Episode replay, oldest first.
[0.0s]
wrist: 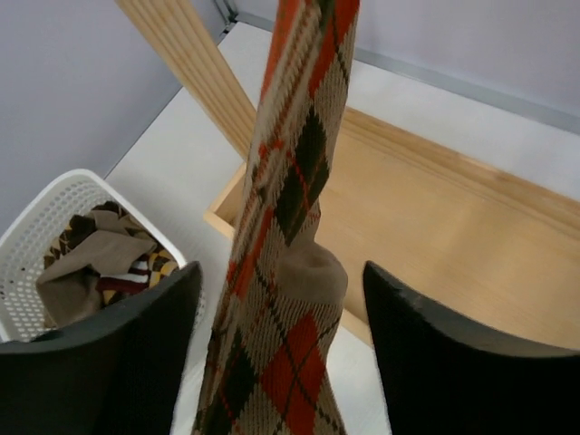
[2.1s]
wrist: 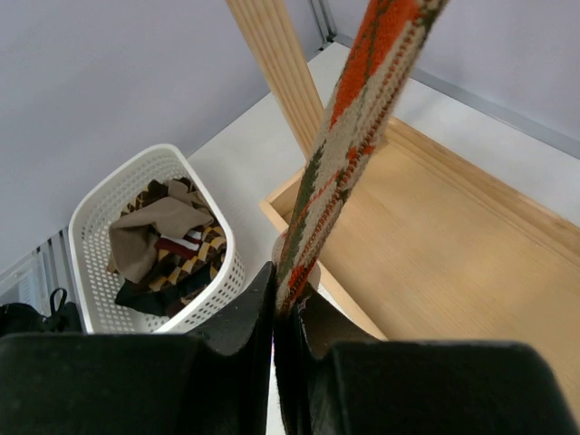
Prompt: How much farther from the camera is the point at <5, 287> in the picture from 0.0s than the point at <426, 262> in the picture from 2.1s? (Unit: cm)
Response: 9.7 cm.

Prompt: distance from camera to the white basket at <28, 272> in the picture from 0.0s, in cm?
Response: 57.1 cm.

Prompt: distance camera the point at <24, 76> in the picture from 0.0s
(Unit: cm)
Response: 54.3 cm.

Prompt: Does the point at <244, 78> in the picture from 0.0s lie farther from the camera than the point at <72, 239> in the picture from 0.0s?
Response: Yes.

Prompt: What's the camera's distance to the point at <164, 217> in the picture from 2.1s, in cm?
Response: 50.8 cm.

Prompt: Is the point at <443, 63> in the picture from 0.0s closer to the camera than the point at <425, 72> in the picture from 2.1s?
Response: Yes.

